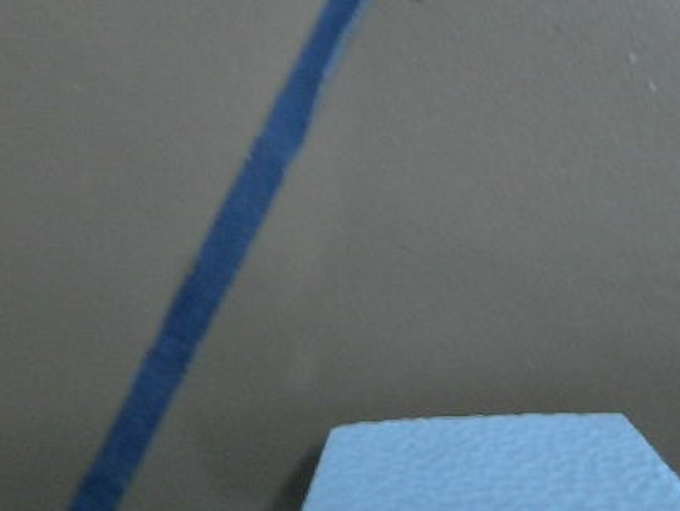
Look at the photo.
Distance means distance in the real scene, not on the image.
**Question:** What's the length of the vector from the point at <185, 503> to the point at <2, 44>?
**Answer:** 4.3 in

**Question:** In this photo, does the point at <185, 503> lie less than 4 in from the point the shot was taken from? Yes or no?
**Answer:** no

**Question:** Please tell me the depth of the point at <413, 207> as seen from the camera.
**Answer:** 6.7 in

**Question:** How far away does the point at <327, 388> sit from the point where this was shot?
**Answer:** 6.9 in

**Question:** Tell me how far into the scene the point at <2, 44> sits, measured from the camera.
**Answer:** 7.1 in

**Question:** What's the depth to the point at <462, 335>?
**Answer:** 6.7 in

